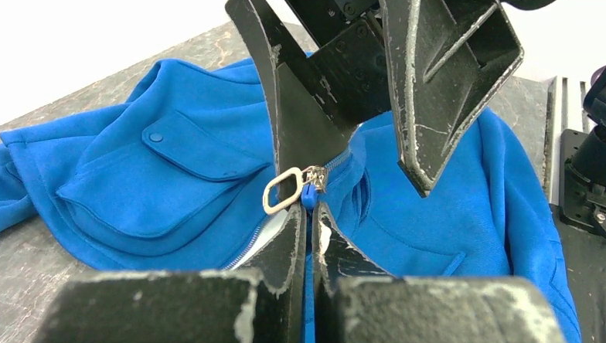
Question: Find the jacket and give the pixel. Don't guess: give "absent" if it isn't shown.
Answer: [159, 175]

